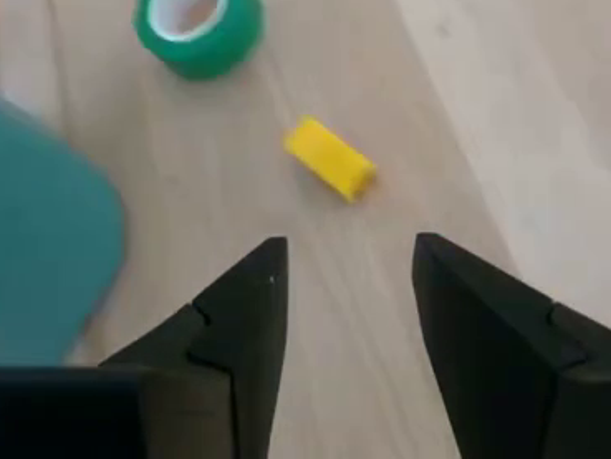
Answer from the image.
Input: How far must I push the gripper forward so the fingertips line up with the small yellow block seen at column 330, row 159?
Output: Projected onto the approach axis, the distance from the fingertips to the small yellow block seen at column 330, row 159 comes to 0.112 meters.
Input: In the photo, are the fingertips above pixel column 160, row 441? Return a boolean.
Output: True.
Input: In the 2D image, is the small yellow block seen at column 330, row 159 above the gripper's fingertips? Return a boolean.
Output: True.
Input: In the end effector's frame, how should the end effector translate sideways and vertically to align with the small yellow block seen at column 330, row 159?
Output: To center the small yellow block seen at column 330, row 159 on the tool axis, the gripper moves 0.002 meters right and 0.020 meters down.
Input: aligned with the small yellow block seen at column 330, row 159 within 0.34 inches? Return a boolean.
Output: False
